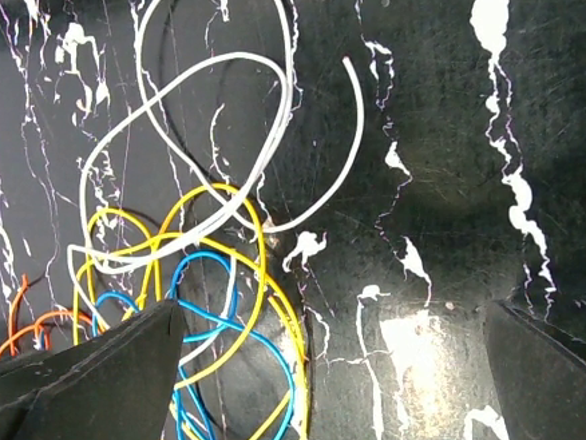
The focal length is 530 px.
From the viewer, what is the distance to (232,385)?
22.6 centimetres

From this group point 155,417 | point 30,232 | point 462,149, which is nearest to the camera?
point 155,417

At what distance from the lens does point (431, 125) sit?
16.1cm

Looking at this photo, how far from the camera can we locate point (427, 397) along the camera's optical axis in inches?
6.85

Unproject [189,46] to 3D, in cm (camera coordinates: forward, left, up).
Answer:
(21.3, 4.0, 6.8)

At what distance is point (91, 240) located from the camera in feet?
0.872

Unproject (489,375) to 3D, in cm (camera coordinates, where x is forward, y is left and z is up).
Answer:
(16.1, -6.3, -5.0)

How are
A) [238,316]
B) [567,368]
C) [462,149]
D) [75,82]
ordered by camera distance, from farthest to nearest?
1. [75,82]
2. [238,316]
3. [462,149]
4. [567,368]

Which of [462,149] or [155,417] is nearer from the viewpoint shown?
[155,417]

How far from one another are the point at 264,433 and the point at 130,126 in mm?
145

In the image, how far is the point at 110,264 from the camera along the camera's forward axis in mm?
260

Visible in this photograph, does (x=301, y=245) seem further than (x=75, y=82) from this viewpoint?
No

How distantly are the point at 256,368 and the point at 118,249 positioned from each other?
0.299 ft

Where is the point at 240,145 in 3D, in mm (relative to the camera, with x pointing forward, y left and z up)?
(205, 20, 28)

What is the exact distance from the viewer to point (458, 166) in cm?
15.8

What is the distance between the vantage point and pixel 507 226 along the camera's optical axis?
15.2 cm

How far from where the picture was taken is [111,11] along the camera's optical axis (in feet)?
0.772

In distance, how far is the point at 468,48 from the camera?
0.499 ft

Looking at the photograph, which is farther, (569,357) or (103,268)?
(103,268)

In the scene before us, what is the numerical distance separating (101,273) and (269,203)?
0.367 feet

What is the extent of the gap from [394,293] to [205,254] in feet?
0.278
